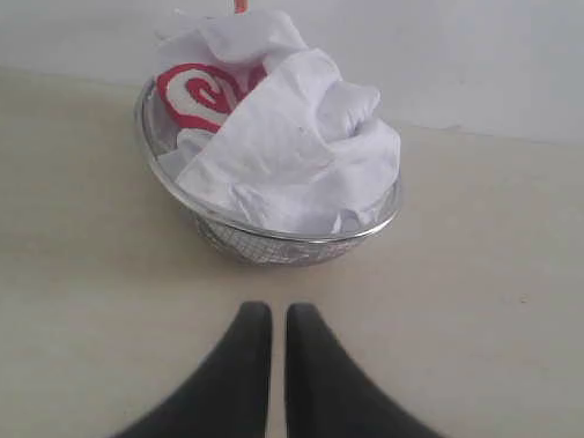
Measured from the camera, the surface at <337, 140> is 15.5 inches away.
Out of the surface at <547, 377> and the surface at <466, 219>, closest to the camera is the surface at <547, 377>.
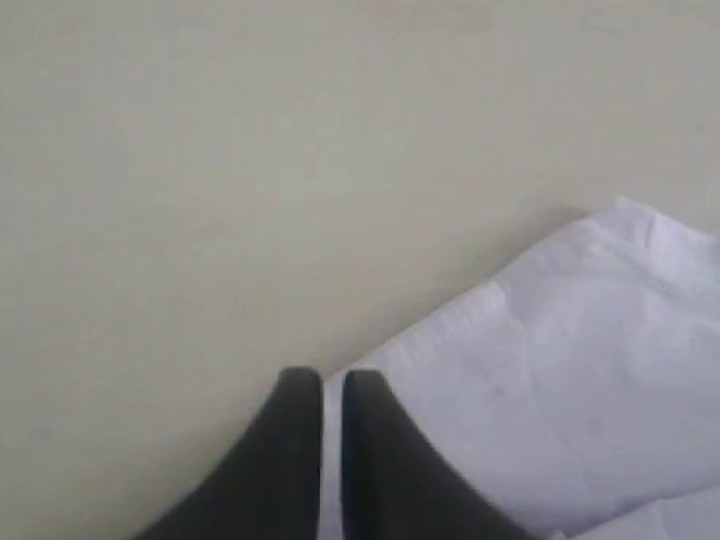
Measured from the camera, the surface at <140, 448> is 7.8 inches away.
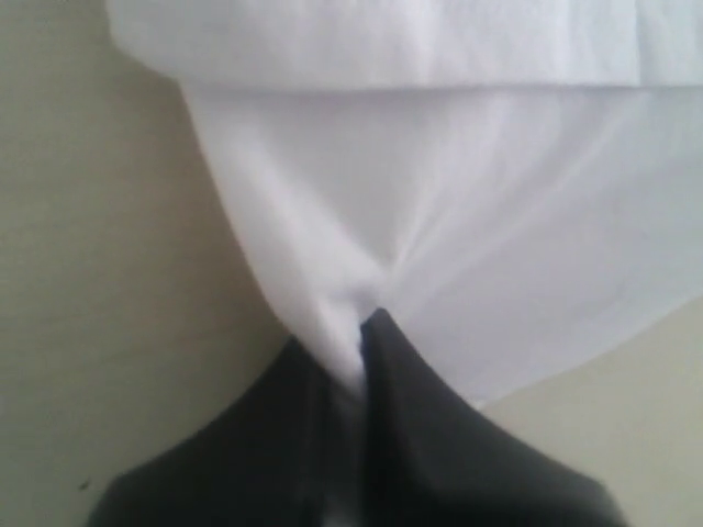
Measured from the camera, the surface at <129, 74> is 4.0 inches away.
